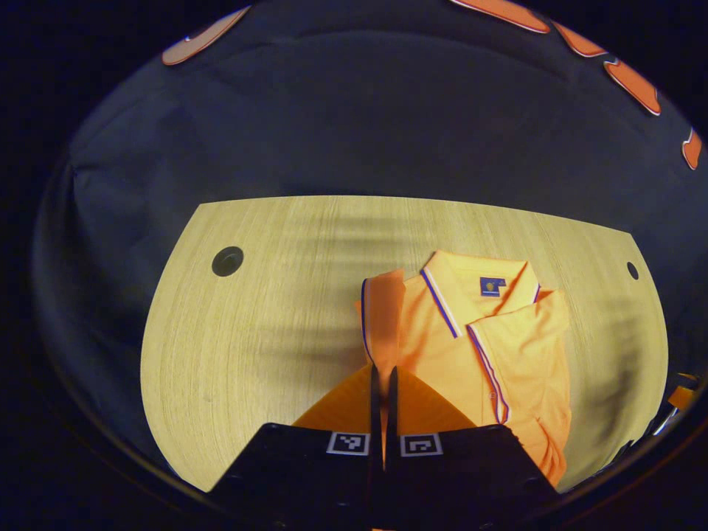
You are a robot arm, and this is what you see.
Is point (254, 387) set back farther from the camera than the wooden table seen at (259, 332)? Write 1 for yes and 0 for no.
0
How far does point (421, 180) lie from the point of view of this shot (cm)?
34 centimetres
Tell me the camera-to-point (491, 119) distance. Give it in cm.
21 centimetres
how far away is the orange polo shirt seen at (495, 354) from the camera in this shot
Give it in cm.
22 centimetres
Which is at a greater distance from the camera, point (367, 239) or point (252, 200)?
point (252, 200)
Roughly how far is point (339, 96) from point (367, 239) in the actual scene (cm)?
23 centimetres
